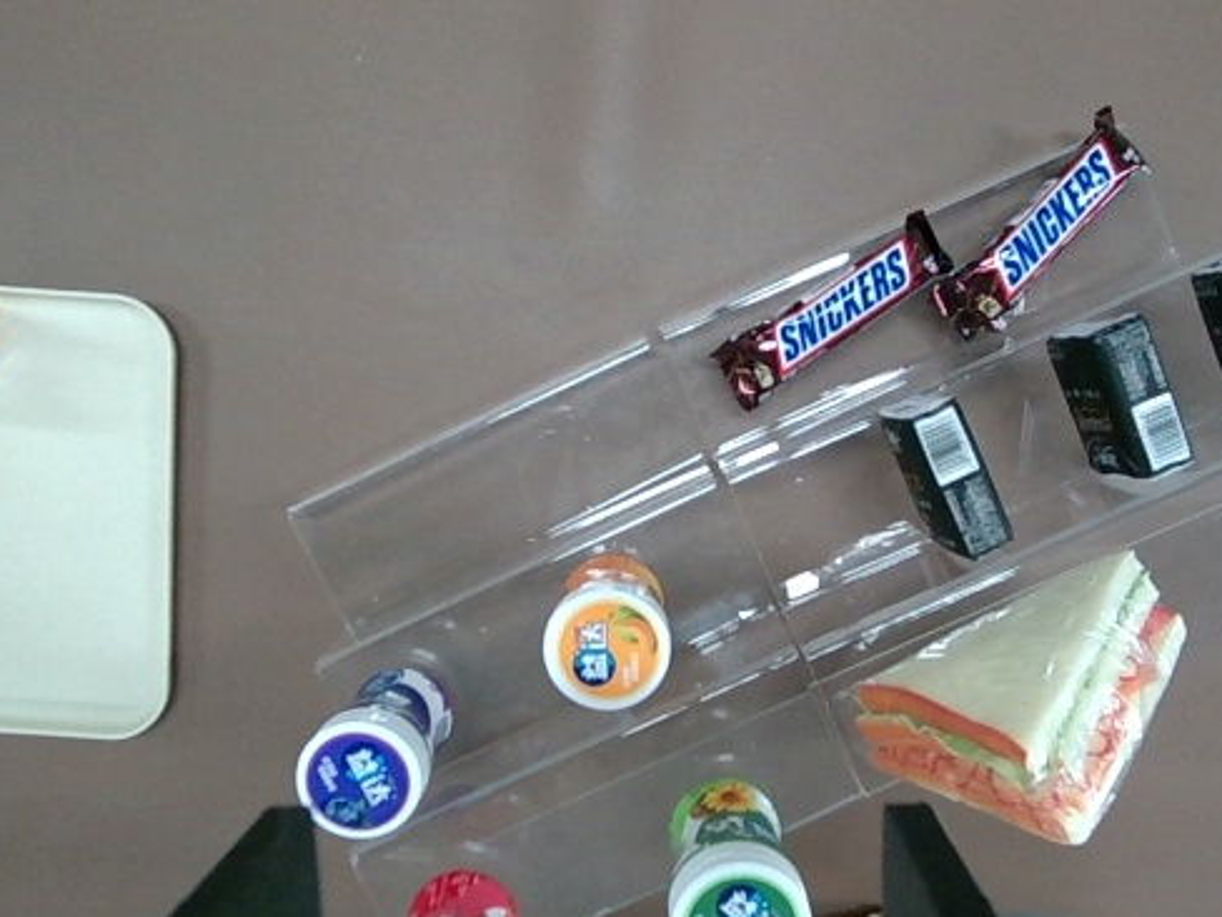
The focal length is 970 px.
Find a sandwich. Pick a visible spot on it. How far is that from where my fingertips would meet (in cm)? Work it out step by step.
Where the fingertips would meet: at (609, 814), depth ≈ 15.5 cm
Sandwich: at (1017, 717), depth ≈ 35.0 cm
Forward = object depth - fingertip depth = 35.0 - 15.5 = 19.5 cm
Right of the fingertips ≈ 13.6 cm
Down from the fingertips ≈ 3.2 cm
Distance = √(forward² + right² + down²) = √(19.5² + 13.6² + 3.2²) = 24.0 cm
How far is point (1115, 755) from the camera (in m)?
0.361
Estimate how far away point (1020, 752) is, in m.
0.339
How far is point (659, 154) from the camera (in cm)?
56.2
